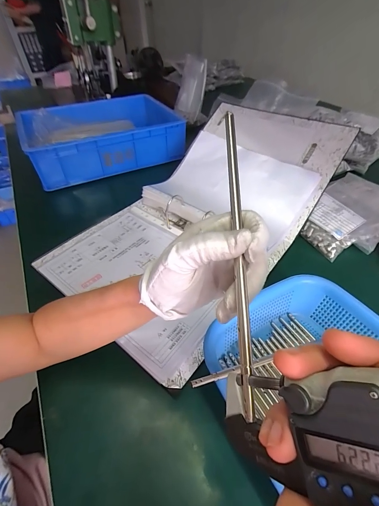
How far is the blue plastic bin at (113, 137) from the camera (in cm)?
71.6
